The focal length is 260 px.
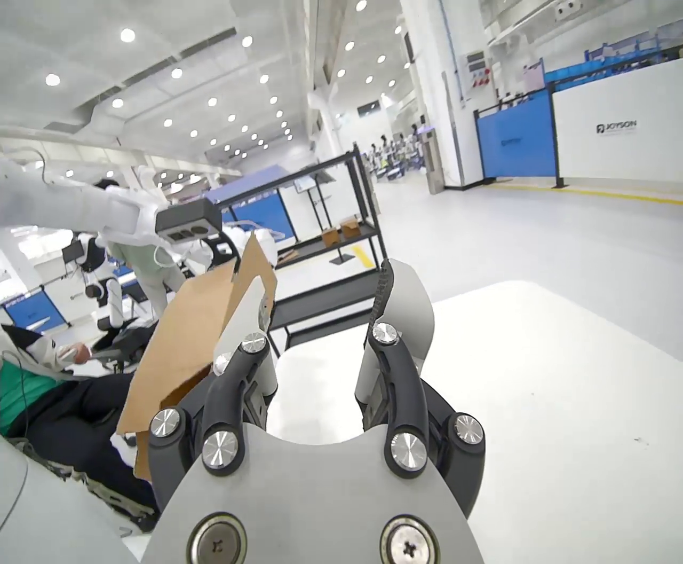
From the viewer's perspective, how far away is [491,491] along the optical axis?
256mm

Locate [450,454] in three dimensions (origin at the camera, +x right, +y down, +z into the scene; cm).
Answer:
(3.0, 4.3, 6.1)

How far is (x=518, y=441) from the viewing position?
0.937ft

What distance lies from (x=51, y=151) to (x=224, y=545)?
588.8 centimetres

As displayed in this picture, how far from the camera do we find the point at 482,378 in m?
0.38

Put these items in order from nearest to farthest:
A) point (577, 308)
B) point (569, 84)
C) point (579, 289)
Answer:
point (577, 308) → point (579, 289) → point (569, 84)

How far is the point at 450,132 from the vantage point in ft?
12.06

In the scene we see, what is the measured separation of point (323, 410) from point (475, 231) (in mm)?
2810

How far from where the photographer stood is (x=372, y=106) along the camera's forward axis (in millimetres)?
5226

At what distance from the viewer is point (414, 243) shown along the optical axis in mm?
2958

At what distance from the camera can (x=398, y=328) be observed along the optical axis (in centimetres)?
9.4

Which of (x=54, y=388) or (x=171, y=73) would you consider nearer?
(x=54, y=388)

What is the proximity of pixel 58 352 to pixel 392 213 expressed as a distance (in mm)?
4296

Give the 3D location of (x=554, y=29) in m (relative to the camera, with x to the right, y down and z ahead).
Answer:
(3.430, -3.720, 3.257)

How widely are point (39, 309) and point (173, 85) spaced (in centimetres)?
396.5

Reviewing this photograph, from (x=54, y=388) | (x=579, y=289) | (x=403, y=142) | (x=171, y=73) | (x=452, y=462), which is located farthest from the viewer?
(x=403, y=142)

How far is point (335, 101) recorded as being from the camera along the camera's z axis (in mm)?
5342

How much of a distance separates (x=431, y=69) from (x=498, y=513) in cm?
460.9

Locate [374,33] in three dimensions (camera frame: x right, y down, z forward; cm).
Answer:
(90.6, -454.3, 446.0)

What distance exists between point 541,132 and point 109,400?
454.3 cm

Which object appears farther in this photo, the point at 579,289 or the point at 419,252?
the point at 419,252

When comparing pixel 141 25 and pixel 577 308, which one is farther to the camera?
pixel 141 25

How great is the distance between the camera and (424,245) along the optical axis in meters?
2.81
